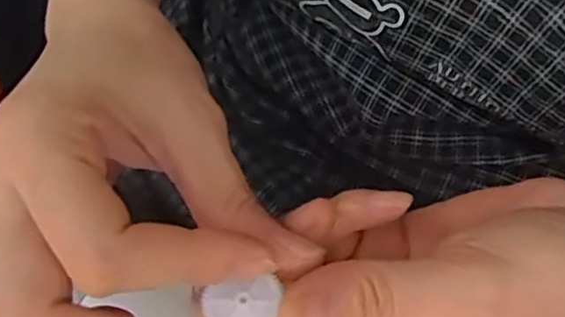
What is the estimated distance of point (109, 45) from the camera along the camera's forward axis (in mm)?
202

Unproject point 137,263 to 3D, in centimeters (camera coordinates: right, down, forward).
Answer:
(-3.4, 2.5, 15.9)

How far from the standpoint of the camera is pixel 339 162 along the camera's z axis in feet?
1.259

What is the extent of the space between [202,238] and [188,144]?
0.125 ft

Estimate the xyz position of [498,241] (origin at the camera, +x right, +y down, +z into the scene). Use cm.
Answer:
(6.1, 2.4, 18.6)

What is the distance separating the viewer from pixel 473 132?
328mm

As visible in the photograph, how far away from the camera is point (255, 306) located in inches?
7.04

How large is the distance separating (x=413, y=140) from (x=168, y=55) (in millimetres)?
155

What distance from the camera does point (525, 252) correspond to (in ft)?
0.594

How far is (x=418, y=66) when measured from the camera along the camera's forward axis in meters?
0.274

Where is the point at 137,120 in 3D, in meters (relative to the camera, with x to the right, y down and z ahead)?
(-0.041, -0.011, 0.193)

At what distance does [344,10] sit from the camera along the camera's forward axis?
0.266m

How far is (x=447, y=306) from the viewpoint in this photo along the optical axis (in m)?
0.180

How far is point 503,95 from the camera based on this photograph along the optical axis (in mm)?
257
